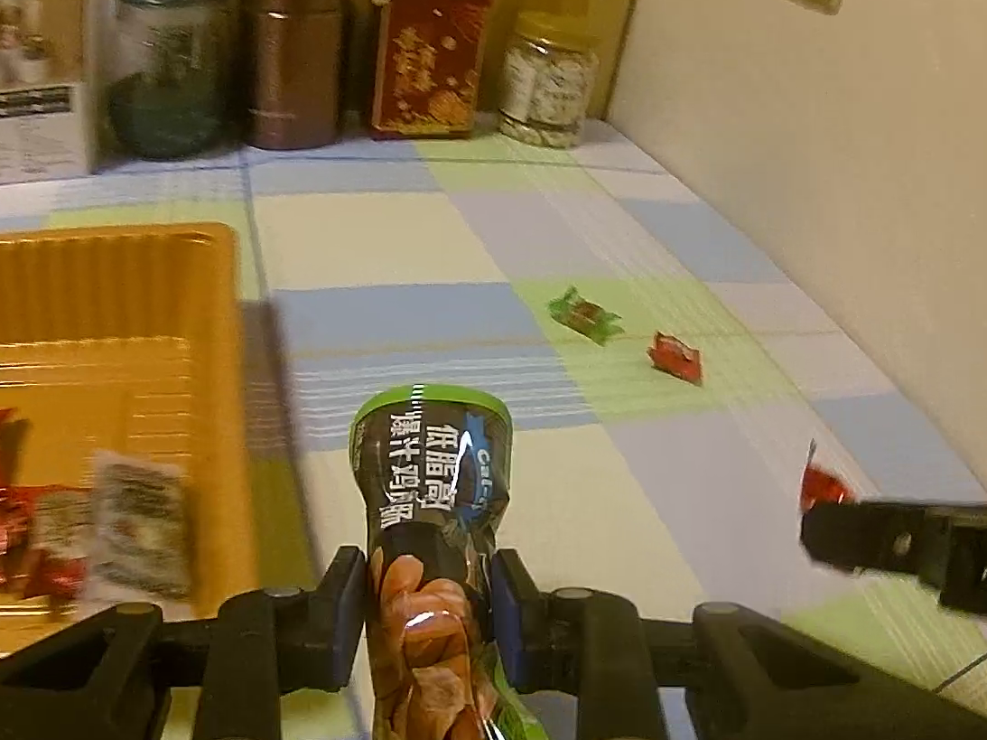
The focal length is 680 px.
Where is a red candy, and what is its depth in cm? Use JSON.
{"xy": [675, 360], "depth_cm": 41.9}
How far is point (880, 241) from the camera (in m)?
0.460
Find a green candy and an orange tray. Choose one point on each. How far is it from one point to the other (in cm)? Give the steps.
Green candy: at (582, 315), depth ~ 44.2 cm
Orange tray: at (228, 332), depth ~ 30.4 cm
Offset in the image plane ~ 19.8 cm
Depth offset = 44.2 - 30.4 = 13.8 cm
Distance = sqrt(offset in the image plane**2 + depth offset**2) = sqrt(19.8**2 + 13.8**2) = 24.1 cm
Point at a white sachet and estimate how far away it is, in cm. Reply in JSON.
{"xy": [143, 533], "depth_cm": 24.5}
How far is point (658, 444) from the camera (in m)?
0.375
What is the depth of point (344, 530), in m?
0.306
